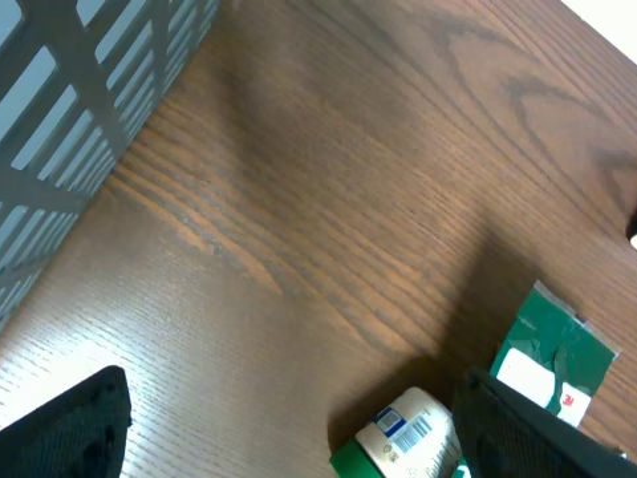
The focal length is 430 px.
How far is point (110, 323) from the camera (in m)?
0.289
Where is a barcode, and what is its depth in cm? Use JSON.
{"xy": [416, 429], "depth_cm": 27.9}
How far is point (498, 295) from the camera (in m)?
0.360
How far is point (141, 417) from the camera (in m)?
0.292
